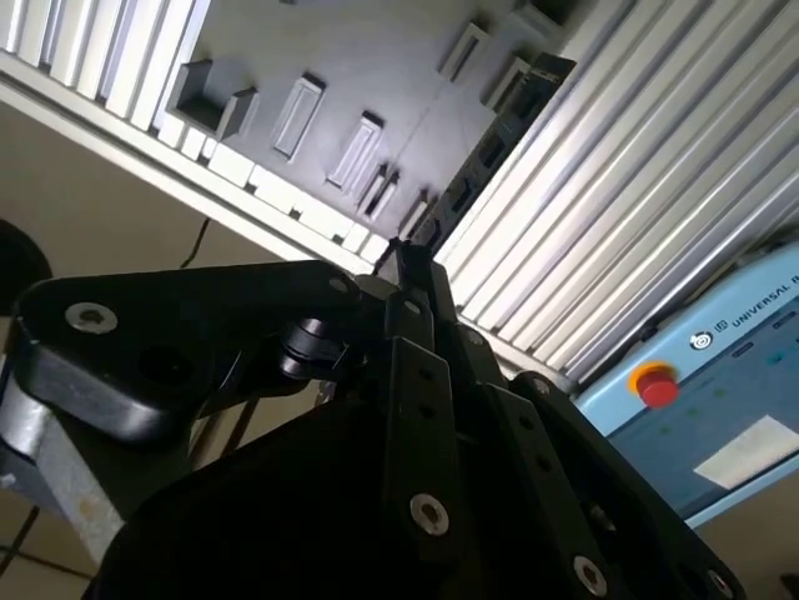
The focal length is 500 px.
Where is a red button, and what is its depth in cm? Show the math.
Pixel: (658, 390)
Opposite edges: (649, 371), (666, 405)
Apparent size = sqrt((666 - 649)**2 + (405 - 371)**2) = 38 px
Actual size ~ 3.0 cm
Depth = focal length * actual size / apparent size = 500 * 3.0 / 38 = 39.5 cm
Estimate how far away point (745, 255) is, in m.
0.373
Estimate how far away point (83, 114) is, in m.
0.362
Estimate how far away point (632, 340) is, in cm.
43.8
